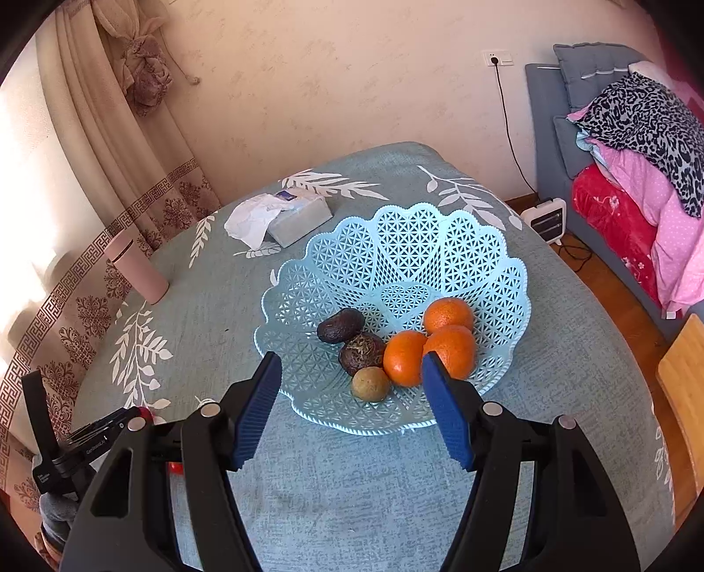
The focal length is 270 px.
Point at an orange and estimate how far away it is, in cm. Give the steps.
Pixel: (404, 348)
Edges: (399, 385), (408, 330)
Size in the image = √((408 - 399)² + (385 - 330)²) = 56 px
Actual size ≈ 3.9 cm
Distance = focal length · actual size / size in the image = 270 · 3.9 / 56 = 18.8 cm
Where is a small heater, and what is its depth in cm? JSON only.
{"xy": [546, 219], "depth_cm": 100.6}
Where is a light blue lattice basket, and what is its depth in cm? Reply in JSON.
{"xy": [387, 265], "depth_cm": 28.0}
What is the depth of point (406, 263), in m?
0.273
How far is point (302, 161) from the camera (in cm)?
112.6
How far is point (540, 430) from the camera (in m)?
0.063
